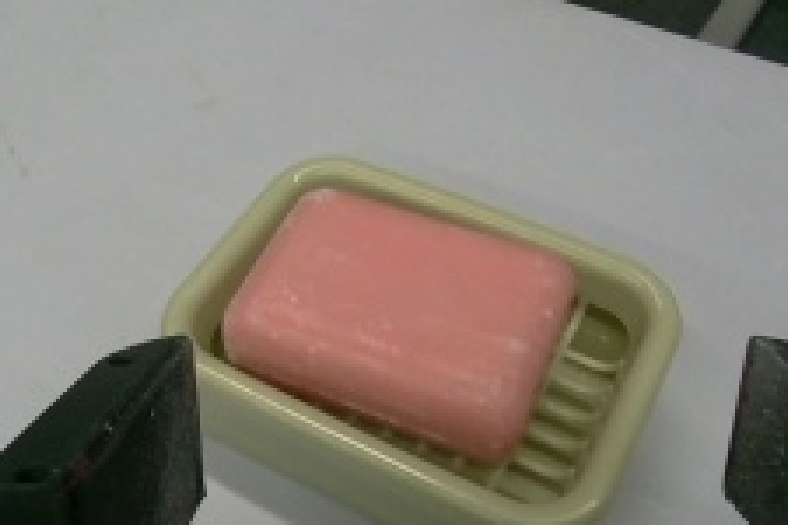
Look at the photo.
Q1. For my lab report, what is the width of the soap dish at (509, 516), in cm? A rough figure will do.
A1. My estimate is 12 cm.

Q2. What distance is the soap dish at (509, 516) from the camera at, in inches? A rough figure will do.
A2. Around 7 in.

